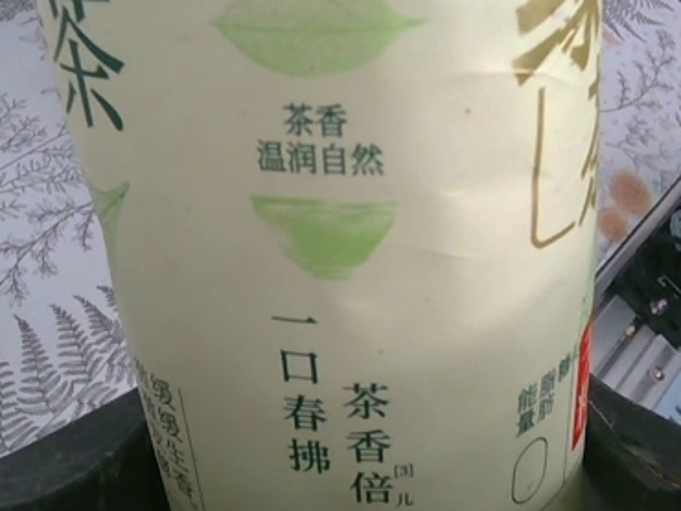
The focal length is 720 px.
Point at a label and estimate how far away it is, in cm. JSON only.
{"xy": [323, 22], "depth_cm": 5.5}
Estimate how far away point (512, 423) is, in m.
0.08
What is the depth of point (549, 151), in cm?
6.7
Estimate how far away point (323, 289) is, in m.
0.07
